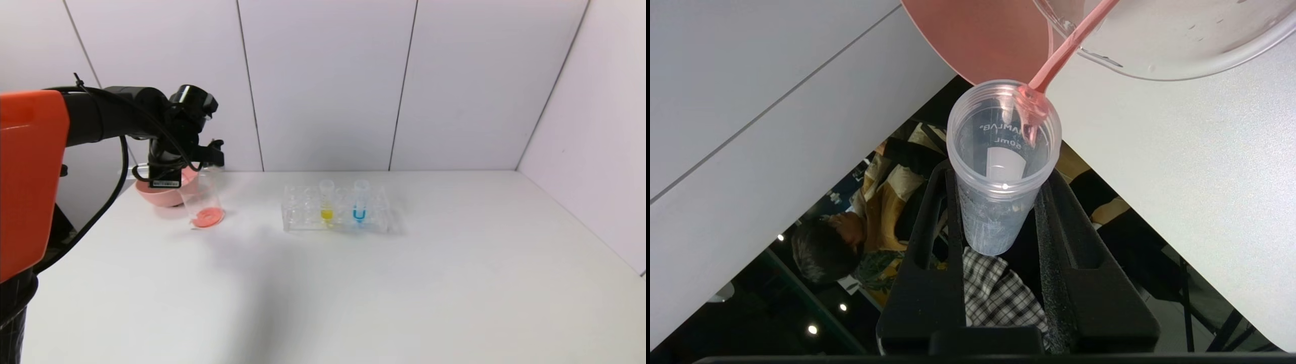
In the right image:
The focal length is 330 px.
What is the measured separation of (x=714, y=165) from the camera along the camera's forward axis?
340mm

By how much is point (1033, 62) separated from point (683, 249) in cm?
47.8

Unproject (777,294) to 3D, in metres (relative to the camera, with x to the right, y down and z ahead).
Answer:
(-1.996, 1.199, 3.360)

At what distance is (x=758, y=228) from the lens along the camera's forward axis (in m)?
0.533

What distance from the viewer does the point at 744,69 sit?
0.286 meters

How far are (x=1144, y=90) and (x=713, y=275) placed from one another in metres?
0.663

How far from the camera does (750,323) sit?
3.027 m

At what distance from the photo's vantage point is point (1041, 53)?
22.5 centimetres

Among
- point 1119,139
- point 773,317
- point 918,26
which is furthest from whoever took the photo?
point 773,317

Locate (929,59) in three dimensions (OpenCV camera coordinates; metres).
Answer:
(-0.071, -0.212, 0.574)

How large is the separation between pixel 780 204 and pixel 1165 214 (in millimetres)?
552

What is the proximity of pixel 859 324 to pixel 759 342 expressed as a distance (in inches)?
34.20

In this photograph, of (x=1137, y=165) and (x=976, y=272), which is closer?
(x=1137, y=165)

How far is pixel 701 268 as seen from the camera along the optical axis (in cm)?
47.9

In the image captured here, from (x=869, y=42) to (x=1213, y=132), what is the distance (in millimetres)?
367

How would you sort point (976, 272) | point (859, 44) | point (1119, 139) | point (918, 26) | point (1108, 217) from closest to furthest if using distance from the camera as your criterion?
1. point (918, 26)
2. point (1119, 139)
3. point (859, 44)
4. point (976, 272)
5. point (1108, 217)

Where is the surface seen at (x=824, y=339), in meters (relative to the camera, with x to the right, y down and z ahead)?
(-1.470, 1.614, 3.267)

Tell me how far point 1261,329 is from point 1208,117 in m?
0.296

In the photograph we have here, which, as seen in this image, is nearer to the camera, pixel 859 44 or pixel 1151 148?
pixel 1151 148

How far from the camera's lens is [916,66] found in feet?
1.830

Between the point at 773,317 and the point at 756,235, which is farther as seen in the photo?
the point at 773,317

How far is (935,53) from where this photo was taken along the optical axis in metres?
0.580

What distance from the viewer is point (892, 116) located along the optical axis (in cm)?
63.7
